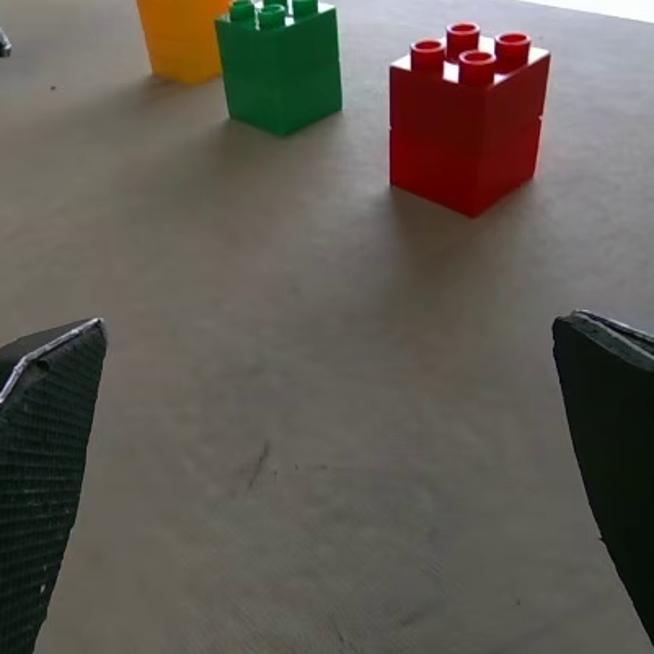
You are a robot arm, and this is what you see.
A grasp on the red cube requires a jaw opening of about 4.3 centimetres.
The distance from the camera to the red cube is 16.7 centimetres.
